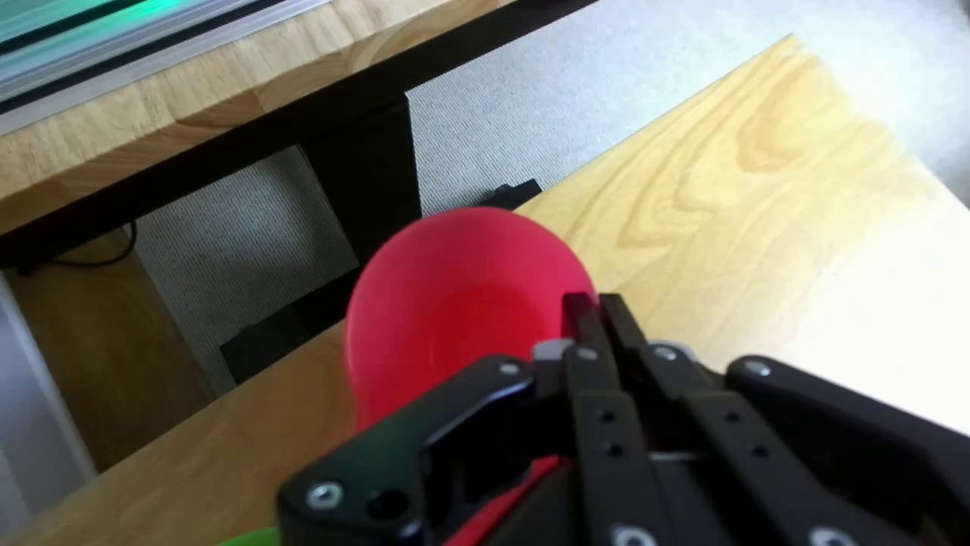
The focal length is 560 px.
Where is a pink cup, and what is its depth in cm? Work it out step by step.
Location: (463, 281)
Endpoints: (344, 344), (569, 250)
Size in the image = √((569 − 344)² + (344 − 250)²) = 244 px
Actual size ≈ 7.9 cm
Distance = focal length × actual size / size in the image = 560 × 7.9 / 244 = 18.1 cm
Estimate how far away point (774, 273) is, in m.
0.298
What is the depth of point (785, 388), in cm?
11.2
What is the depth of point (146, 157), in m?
0.349
